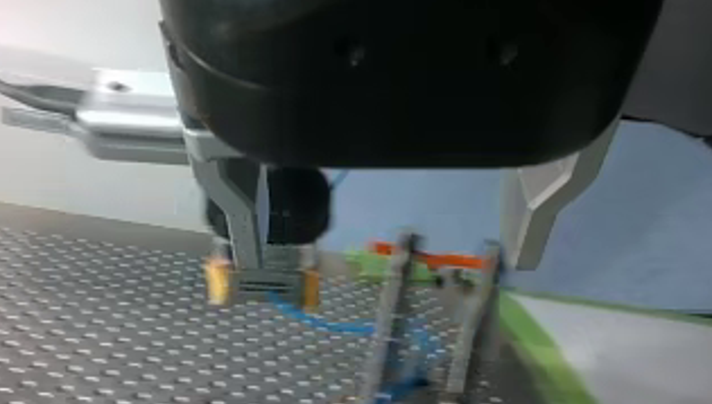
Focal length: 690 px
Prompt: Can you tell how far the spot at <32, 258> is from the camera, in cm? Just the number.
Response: 51.1

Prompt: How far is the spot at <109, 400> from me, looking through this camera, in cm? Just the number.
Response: 36.1

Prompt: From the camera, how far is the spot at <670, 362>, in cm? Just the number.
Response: 59.6

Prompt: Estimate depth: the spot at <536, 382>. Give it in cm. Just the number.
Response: 48.8

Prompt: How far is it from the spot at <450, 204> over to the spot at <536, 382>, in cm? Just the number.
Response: 40.7

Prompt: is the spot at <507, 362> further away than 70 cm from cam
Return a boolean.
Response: False

